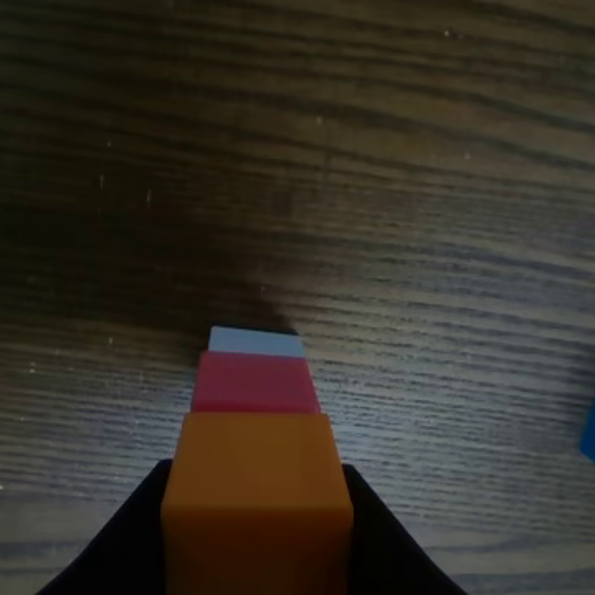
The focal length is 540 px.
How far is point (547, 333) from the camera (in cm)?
15.8
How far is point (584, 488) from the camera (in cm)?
17.1
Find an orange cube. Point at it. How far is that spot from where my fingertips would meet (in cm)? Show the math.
Where the fingertips would meet: at (250, 497), depth ≈ 9.6 cm
Orange cube: at (255, 503), depth ≈ 7.5 cm
Forward = object depth - fingertip depth = 7.5 - 9.6 = -2.1 cm
Right of the fingertips ≈ 0.1 cm
Down from the fingertips ≈ -0.7 cm
Straight-line distance = √(forward² + right² + down²) = √((-2.1)² + 0.1² + (-0.7)²) = 2.2 cm
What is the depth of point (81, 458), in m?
0.164
